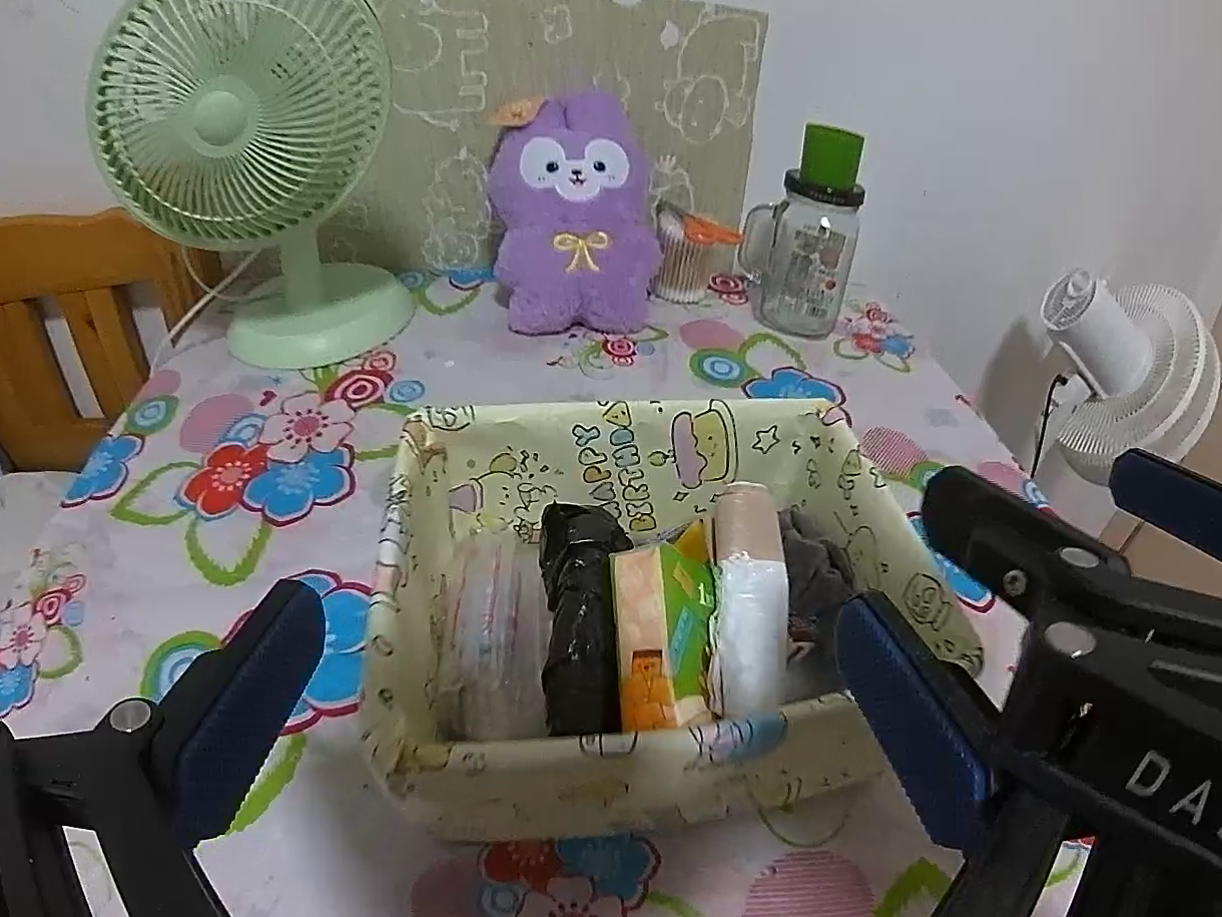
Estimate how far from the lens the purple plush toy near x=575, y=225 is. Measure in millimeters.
~476 millimeters
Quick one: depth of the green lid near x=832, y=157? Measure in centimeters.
~44.3 centimeters
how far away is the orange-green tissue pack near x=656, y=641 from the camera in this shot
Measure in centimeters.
~18.7 centimeters
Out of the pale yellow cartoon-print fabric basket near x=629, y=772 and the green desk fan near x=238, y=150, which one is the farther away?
the green desk fan
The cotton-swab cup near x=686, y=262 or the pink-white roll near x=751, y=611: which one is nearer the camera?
the pink-white roll
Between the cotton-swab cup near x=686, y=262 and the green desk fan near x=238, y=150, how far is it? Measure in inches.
~15.2 inches
